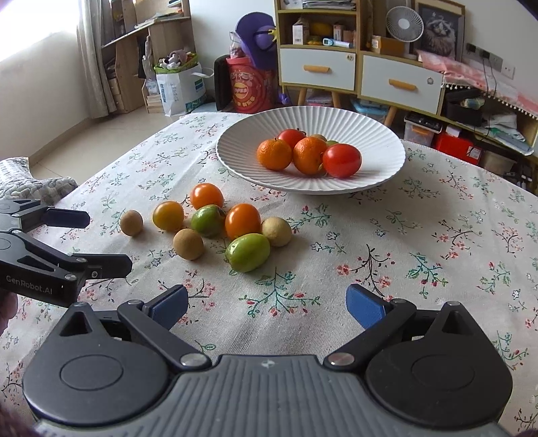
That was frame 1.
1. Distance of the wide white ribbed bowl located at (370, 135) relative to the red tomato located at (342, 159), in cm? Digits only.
10.1
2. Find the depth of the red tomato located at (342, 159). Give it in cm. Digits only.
21.6
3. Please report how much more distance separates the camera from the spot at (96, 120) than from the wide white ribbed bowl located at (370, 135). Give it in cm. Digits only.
146.8
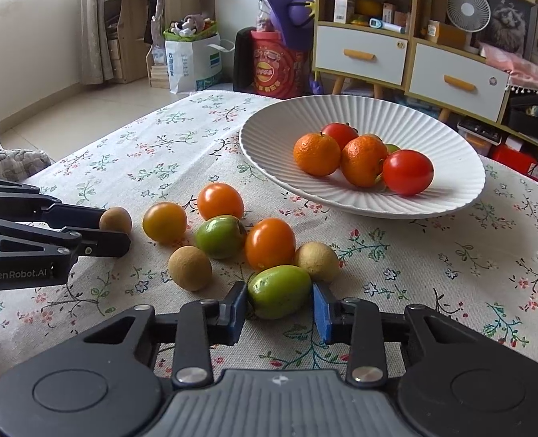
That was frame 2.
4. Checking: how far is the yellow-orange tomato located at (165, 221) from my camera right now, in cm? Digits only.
18.9
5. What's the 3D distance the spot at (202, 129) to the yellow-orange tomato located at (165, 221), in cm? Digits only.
18.9
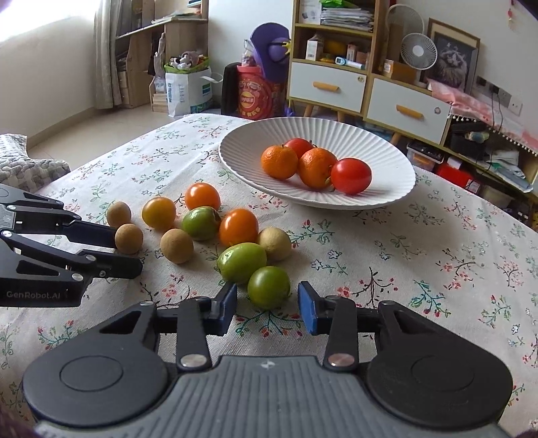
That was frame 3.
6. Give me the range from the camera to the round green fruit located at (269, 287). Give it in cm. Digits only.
14.6
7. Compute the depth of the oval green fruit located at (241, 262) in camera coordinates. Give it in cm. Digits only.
15.9
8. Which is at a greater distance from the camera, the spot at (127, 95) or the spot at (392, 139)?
spot at (127, 95)
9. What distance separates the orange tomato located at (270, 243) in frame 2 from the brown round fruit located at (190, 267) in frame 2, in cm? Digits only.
4.7
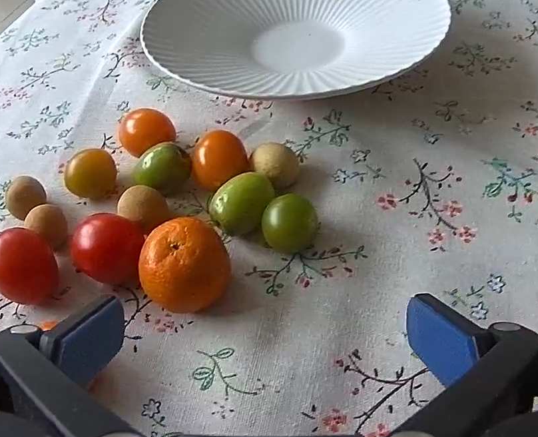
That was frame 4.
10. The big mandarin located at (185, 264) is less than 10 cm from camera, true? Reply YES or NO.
NO
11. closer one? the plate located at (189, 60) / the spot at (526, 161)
spot at (526, 161)
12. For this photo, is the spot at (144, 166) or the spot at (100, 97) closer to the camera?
spot at (144, 166)
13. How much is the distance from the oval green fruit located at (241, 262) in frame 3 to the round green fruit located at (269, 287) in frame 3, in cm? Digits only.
2.5
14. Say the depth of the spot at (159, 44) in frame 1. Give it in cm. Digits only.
122.1
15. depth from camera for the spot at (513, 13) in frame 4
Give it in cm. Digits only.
35.7
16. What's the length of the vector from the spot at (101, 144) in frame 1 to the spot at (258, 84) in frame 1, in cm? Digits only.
109.2
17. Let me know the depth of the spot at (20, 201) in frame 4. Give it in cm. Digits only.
25.8
